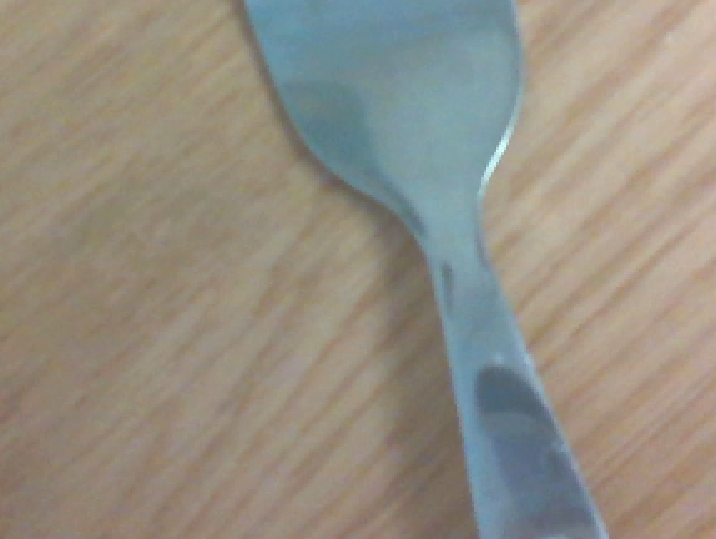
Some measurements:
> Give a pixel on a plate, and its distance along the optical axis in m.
I'd need a view that shows the plate, and this one doesn't.
> Give the pixel coordinates of the fork.
(412, 76)
> The spot at pixel (550, 228) and the spot at pixel (405, 527): distance?
0.034 metres.
> Estimate depth: the spot at pixel (83, 290).
0.161 metres.
